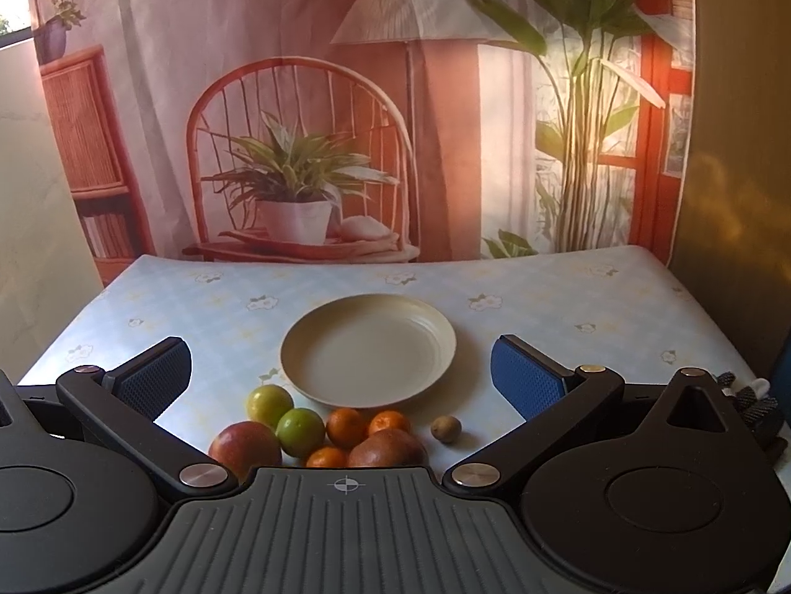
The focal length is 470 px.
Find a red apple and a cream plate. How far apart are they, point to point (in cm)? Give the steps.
Red apple: pixel (246, 445), depth: about 35.1 cm
Cream plate: pixel (374, 350), depth: about 52.0 cm
Difference across the image: about 12.3 cm
Depth difference = 52.0 - 35.1 = 16.9 cm
Straight-line distance = sqrt(difference across the image^2 + depth difference^2) = sqrt(12.3^2 + 16.9^2) = 20.9 cm
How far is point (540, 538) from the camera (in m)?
0.043
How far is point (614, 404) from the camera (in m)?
0.076
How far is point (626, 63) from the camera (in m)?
0.600
